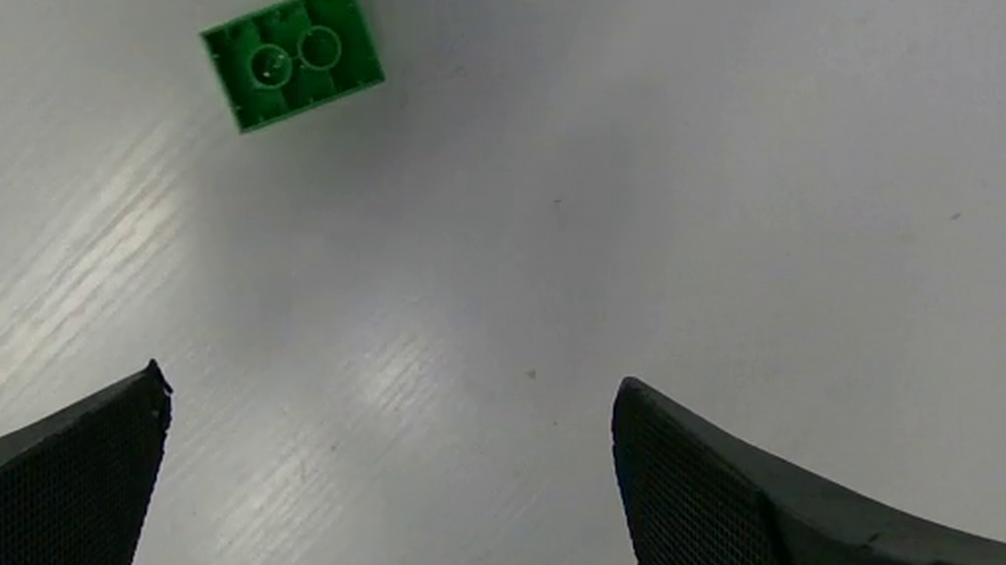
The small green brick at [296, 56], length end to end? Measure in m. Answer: ~0.05 m
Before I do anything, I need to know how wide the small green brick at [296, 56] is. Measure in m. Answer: ~0.03 m
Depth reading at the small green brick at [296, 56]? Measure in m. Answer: ~0.24 m
